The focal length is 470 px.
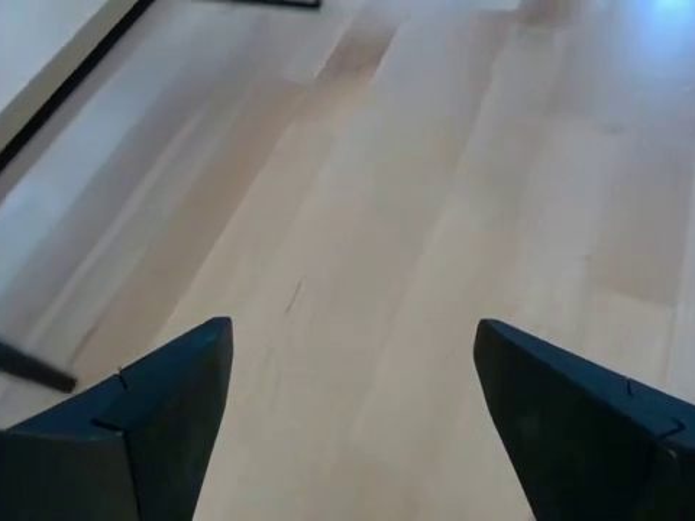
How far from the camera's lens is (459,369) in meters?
0.269

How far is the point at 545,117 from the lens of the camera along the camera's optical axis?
13.93 inches

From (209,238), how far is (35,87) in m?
0.147

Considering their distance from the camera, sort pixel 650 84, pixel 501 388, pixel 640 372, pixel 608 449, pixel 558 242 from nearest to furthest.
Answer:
pixel 608 449 < pixel 501 388 < pixel 640 372 < pixel 558 242 < pixel 650 84

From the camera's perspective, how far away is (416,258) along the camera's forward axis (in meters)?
0.308

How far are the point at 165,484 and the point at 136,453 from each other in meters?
0.014

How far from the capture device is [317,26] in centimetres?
44.6

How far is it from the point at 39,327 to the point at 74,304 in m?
0.028

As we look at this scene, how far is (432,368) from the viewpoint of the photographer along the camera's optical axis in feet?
0.890

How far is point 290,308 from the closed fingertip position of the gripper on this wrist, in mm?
194

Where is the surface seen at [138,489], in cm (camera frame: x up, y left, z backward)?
(-3.1, 2.9, -6.1)

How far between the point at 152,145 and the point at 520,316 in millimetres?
321

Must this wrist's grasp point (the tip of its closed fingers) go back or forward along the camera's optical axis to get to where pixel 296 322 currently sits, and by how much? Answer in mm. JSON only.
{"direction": "forward", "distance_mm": 186}

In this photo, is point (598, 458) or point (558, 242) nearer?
point (598, 458)

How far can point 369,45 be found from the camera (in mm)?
421

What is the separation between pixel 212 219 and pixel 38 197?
0.169 meters

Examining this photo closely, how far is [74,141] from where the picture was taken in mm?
411

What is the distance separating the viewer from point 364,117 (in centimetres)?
37.8

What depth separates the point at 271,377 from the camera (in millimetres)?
279

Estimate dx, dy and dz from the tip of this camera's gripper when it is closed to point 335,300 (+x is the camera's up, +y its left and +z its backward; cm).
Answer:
(-0.5, 1.0, -19.0)

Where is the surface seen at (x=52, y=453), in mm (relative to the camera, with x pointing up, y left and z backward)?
(-19, 29, -44)

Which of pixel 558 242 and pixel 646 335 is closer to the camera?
pixel 646 335

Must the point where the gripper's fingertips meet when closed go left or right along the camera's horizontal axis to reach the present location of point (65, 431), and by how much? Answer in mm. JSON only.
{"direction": "left", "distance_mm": 37}

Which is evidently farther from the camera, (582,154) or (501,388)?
(582,154)

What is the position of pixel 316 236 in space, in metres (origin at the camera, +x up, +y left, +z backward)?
(0.017, 0.022, -0.326)

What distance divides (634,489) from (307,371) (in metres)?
0.226

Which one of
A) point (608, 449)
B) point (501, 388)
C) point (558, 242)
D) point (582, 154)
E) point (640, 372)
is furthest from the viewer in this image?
point (582, 154)
